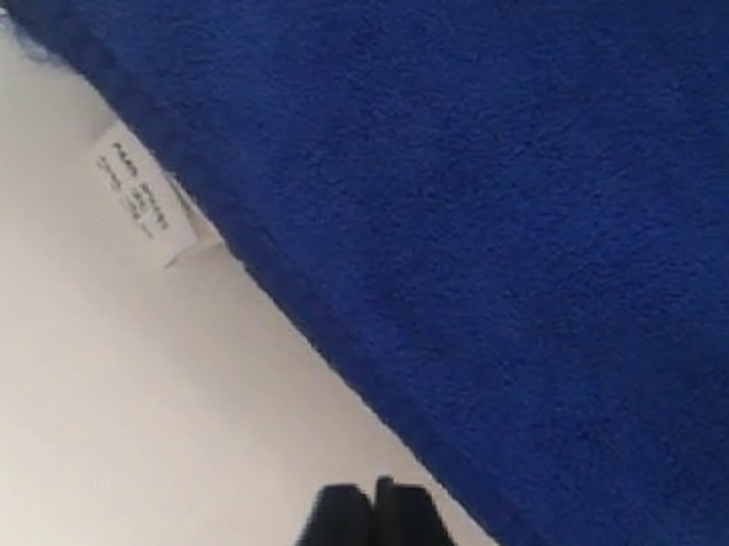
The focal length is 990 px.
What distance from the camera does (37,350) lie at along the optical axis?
0.633 feet

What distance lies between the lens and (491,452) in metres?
0.181

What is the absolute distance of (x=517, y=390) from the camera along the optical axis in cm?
18.2

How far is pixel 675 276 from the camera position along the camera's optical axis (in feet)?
0.607

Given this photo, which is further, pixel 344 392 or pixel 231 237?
pixel 344 392

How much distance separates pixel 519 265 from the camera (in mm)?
182

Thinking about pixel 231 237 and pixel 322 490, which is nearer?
pixel 231 237

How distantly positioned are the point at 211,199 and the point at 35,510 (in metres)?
0.074

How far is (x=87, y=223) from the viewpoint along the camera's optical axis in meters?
0.193

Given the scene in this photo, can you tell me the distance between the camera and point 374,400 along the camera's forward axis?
182 millimetres

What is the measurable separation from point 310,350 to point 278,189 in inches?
1.51

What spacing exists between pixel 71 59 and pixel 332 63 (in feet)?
0.145

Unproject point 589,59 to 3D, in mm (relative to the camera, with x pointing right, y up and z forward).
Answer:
(41, 39, 182)

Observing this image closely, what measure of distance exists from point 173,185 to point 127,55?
2.7cm

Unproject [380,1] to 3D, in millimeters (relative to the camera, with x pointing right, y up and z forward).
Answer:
(3, 48, 176)

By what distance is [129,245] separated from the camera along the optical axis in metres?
0.194

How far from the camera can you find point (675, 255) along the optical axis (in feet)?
0.607

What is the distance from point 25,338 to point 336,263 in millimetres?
65

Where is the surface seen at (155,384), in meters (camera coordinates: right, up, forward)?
(-0.041, -0.022, 0.195)

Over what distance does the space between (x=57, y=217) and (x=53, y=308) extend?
0.058ft
